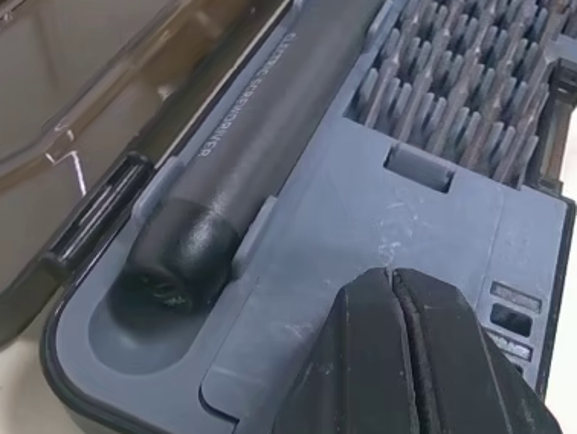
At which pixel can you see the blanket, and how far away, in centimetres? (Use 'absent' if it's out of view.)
absent
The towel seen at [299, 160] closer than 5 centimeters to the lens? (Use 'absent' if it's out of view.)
absent
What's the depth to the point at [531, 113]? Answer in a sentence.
By my estimate, the point at [531, 113] is 14.0 centimeters from the camera.
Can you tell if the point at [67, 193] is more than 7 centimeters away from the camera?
yes
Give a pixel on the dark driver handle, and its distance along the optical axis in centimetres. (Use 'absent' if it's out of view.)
[289, 101], 12.2 centimeters
